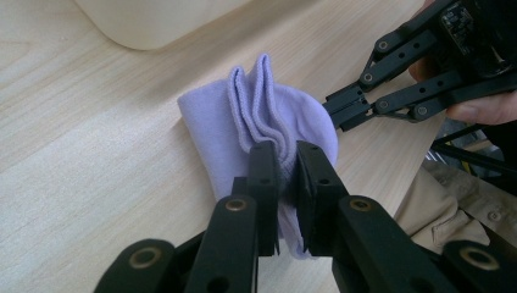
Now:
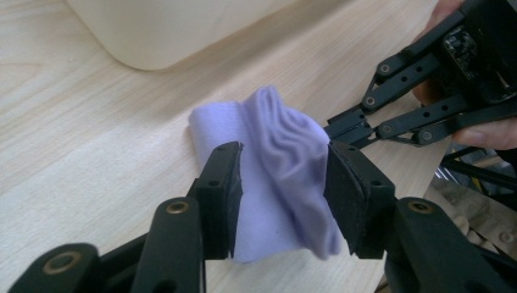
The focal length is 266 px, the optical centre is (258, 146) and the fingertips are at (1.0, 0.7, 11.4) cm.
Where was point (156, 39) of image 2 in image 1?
[150, 17]
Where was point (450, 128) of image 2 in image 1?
[445, 103]
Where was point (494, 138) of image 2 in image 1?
[486, 112]
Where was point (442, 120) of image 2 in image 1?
[437, 95]
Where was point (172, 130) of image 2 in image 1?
[168, 110]
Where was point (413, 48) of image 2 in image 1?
[412, 24]
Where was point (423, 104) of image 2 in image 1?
[419, 80]
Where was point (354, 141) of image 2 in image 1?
[352, 116]
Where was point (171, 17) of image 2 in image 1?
out of view
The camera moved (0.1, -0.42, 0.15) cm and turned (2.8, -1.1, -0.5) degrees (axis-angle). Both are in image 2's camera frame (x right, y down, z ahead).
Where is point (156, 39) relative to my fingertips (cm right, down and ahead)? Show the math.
Same point in image 1: (150, 17)
Lens distortion: small
With the camera's turn undone = (150, 17) rotated by (-2.8, 1.1, 0.5) degrees = (159, 33)
Disparity in y = 33 - 39 = -6 px, too small to triangulate
Depth ≈ 13.3 cm
Right of the camera = (x - centre x) * depth / focal length = (156 - 258) * 13.3 / 266 = -5.1 cm
Down from the camera = (y - centre y) * depth / focal length = (39 - 146) * 13.3 / 266 = -5.4 cm
From the fingertips = (right, down, depth) - fingertips = (-5.1, -5.4, 13.3) - (1.0, 0.7, 11.4) = (-6.1, -6.1, 1.9) cm
Between the fingers? no
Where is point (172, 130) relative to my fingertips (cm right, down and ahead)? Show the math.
Same point in image 1: (168, 110)
Lens distortion: small
With the camera's turn undone = (168, 110) rotated by (-2.8, 1.1, 0.5) degrees = (174, 123)
Disparity in y = 123 - 130 = -7 px, too small to triangulate
Depth ≈ 15.8 cm
Right of the camera = (x - centre x) * depth / focal length = (172 - 258) * 15.8 / 266 = -5.1 cm
Down from the camera = (y - centre y) * depth / focal length = (130 - 146) * 15.8 / 266 = -1.0 cm
From the fingertips = (right, down, depth) - fingertips = (-5.1, -1.0, 15.8) - (1.0, 0.7, 11.4) = (-6.1, -1.7, 4.4) cm
Between the fingers? no
